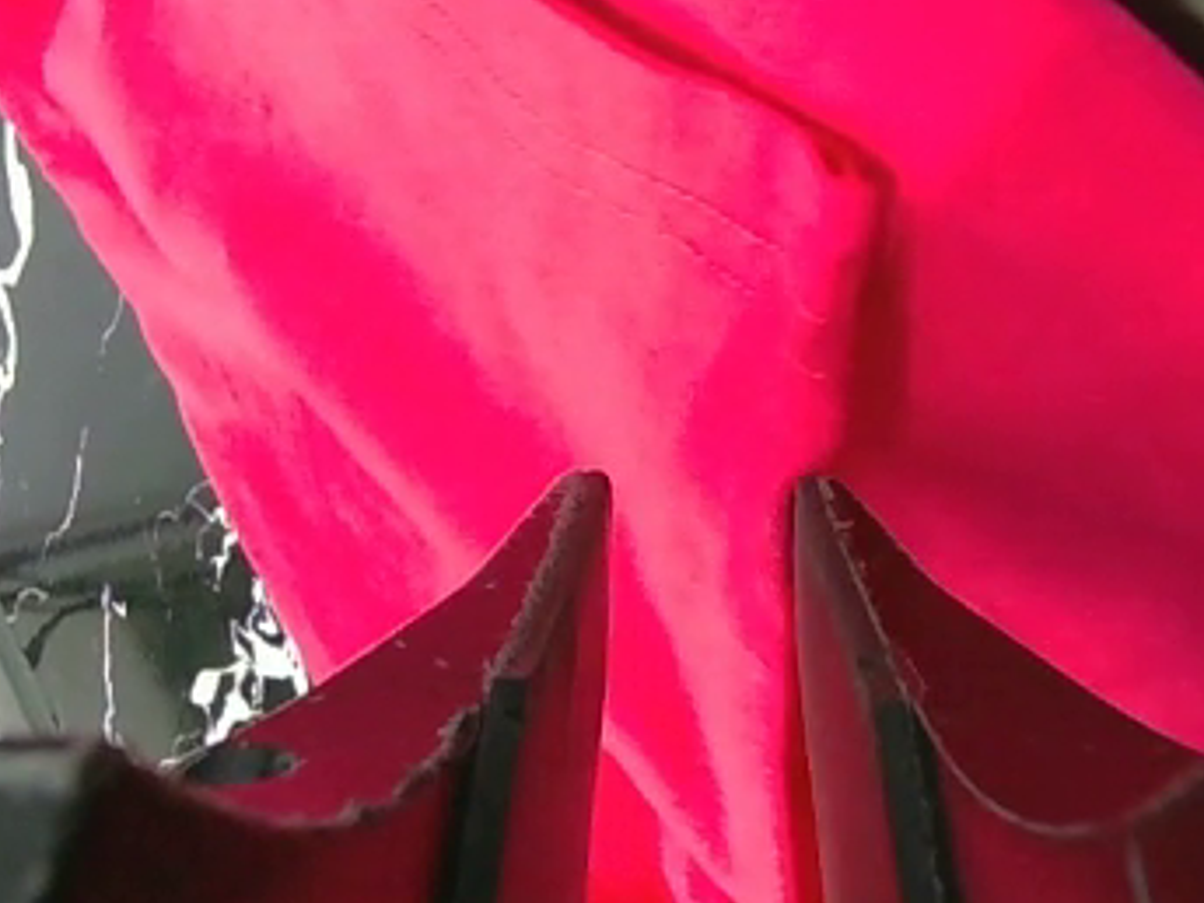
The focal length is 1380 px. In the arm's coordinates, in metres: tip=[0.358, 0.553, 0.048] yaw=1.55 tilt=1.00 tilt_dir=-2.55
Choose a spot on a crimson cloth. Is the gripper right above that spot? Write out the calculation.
Crimson cloth: pixel (533, 71)
Going straight down, the gripper lands at: (742, 489)
Gap right in the picture ≈ -0.034 m
Gap up in the picture ≈ 0.048 m
Picture right, in the arm's axes = (cos(yaw), sin(yaw)) = (cos(1.55), sin(1.55)) = (0.021, 1.000)
Picture up, in the arm's axes = (-sin(yaw), cos(yaw)) = (-1.000, 0.021)
Move = gap right × picture right + gap up × picture up = -0.034 × (0.021, 1.000) + 0.048 × (-1.000, 0.021) = (-0.049, -0.033) m
Goal = tip + move = (0.358, 0.553) + (-0.049, -0.033) = (0.309, 0.520) m
Length of the move = √((-0.049)² + (-0.033)²) = 0.059 m
Lined up (within 0.02 m)? 0.059 ≥ 0.02, so no
